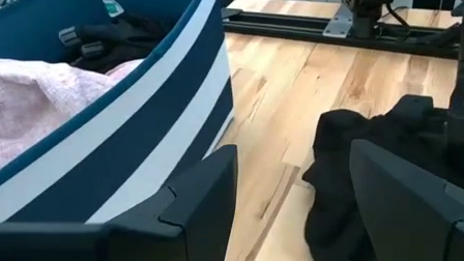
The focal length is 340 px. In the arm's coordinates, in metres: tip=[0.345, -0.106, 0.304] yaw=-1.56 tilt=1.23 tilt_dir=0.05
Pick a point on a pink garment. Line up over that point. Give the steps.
Pink garment: pixel (9, 98)
Spot straight below the gripper: below the image
Gap right in the image ≈ -0.253 m
Gap up in the image ≈ 0.166 m
Image right, in the arm's axes = (cos(yaw), sin(yaw)) = (cos(-1.56), sin(-1.56)) = (0.011, -1.000)
Image up, in the arm's axes = (-sin(yaw), cos(yaw)) = (1.000, 0.011)
Move = gap right × image right + gap up × image up = -0.253 × (0.011, -1.000) + 0.166 × (1.000, 0.011) = (0.163, 0.255) m
Goal = tip + move = (0.345, -0.106) + (0.163, 0.255) = (0.508, 0.149) m
Length of the move = √(0.163² + 0.255²) = 0.303 m
Lined up before the move (within 0.02 m)? 0.303 ≥ 0.02, so no
